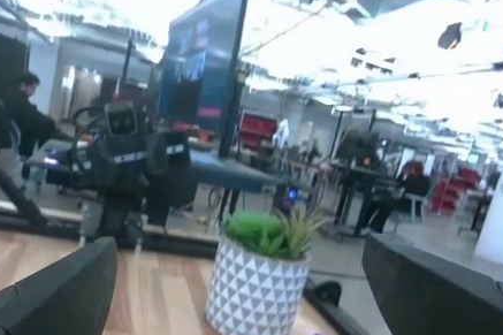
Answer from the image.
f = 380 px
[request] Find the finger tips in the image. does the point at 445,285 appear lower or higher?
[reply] lower
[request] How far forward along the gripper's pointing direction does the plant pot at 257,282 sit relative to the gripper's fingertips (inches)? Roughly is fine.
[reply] 12 in
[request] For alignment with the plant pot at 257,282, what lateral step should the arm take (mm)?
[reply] right by 54 mm
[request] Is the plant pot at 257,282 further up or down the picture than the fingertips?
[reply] down
